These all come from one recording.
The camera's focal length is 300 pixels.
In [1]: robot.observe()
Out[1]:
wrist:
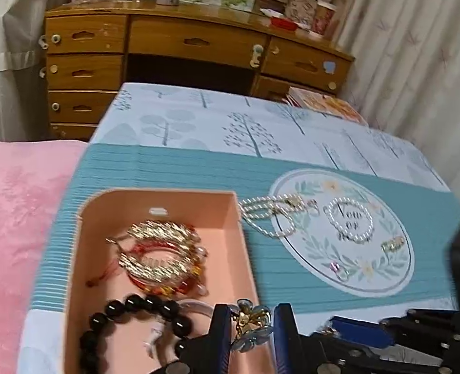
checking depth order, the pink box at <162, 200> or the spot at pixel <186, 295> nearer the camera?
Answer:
the spot at pixel <186, 295>
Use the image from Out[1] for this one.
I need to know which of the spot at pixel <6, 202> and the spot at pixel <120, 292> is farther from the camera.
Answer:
the spot at pixel <6, 202>
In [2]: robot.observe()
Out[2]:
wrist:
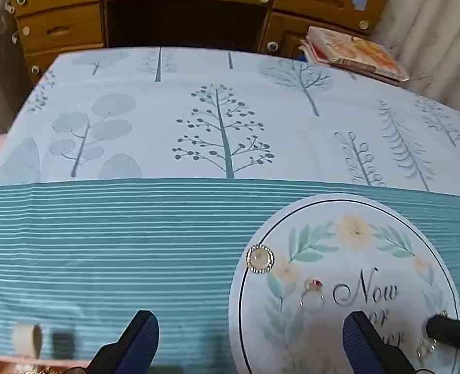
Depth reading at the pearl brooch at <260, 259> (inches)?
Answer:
7.8 in
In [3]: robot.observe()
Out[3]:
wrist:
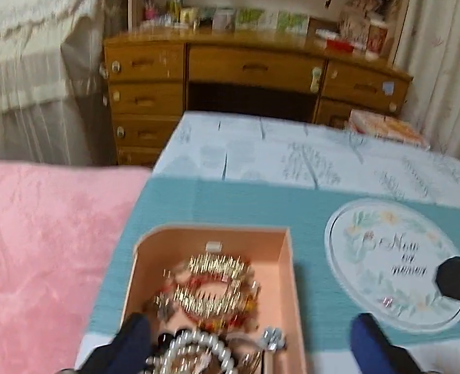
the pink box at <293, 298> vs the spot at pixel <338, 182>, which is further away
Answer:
the spot at pixel <338, 182>
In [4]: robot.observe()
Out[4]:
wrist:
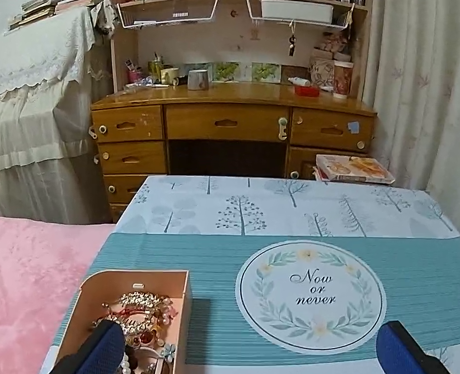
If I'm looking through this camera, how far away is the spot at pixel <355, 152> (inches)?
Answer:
45.3 in
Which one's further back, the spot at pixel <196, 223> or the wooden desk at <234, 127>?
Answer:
the wooden desk at <234, 127>
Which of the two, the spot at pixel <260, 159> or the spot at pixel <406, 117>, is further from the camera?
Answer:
the spot at pixel <260, 159>
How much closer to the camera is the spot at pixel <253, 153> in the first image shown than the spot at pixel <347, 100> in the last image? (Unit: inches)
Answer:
32.3 in
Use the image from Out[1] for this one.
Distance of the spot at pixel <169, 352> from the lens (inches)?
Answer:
7.3 in
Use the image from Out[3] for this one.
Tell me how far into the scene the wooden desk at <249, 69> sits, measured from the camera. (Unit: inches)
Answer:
40.7 in
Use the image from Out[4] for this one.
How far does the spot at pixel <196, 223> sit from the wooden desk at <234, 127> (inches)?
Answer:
28.7 in
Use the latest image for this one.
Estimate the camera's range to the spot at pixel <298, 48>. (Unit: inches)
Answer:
57.7 in
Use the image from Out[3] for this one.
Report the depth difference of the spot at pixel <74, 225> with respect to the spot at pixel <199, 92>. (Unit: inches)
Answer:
-24.9 in
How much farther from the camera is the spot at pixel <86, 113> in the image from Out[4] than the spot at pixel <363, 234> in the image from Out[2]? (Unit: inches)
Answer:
40.1 in
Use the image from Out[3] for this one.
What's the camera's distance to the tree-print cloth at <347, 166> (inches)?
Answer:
17.8 in
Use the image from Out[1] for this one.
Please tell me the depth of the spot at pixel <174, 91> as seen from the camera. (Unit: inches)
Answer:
20.4 in
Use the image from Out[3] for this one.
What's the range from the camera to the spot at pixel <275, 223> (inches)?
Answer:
13.3 in
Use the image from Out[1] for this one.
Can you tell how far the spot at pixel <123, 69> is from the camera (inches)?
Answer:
40.2 in
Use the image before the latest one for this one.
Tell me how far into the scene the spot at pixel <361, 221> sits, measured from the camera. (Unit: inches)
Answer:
13.8 in
